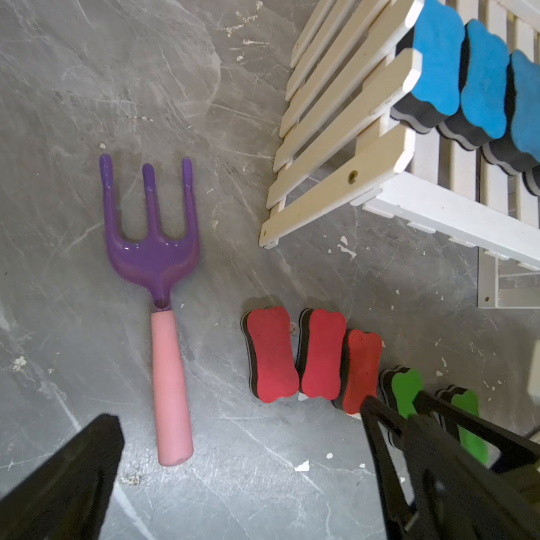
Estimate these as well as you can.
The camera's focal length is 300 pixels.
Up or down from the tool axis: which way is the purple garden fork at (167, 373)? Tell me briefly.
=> You'd move down.
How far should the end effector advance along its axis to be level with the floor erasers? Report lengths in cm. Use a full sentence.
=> The remaining forward travel before the fingers are even with the floor erasers is 13.9 cm.
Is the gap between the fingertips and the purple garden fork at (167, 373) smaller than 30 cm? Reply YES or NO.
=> YES.
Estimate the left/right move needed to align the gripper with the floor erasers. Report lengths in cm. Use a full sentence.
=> Centering the tool tip on the floor erasers calls for a sideways translation of 5.6 cm to the right.
